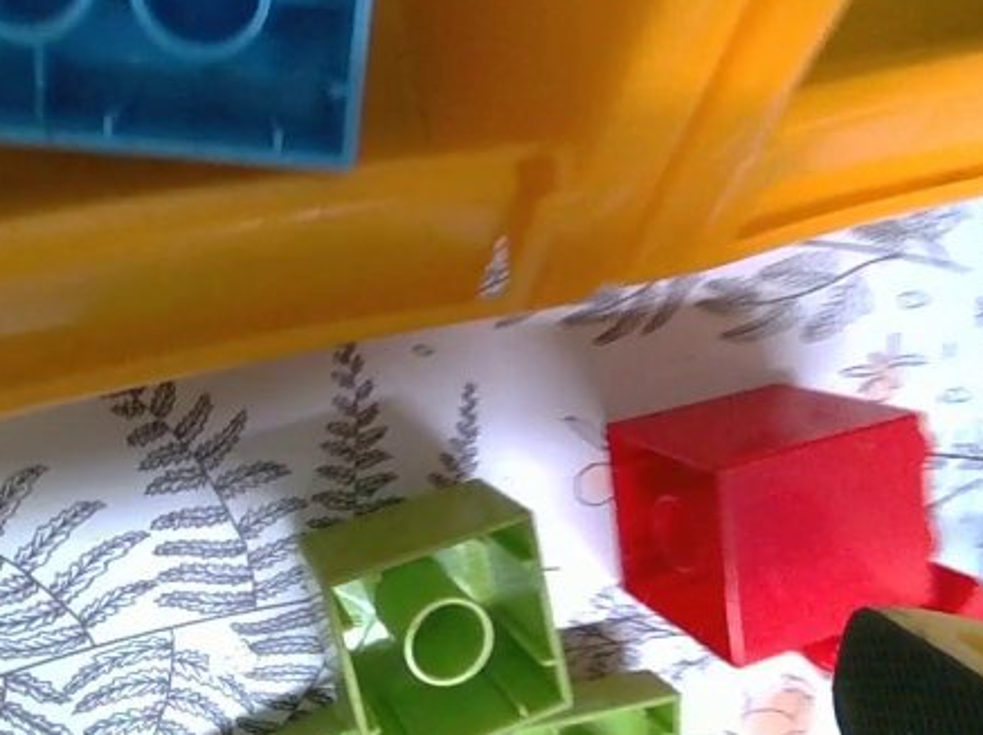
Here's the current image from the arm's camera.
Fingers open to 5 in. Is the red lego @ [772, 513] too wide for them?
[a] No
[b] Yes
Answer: [a] No
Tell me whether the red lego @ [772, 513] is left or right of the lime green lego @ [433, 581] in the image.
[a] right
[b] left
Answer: [a] right
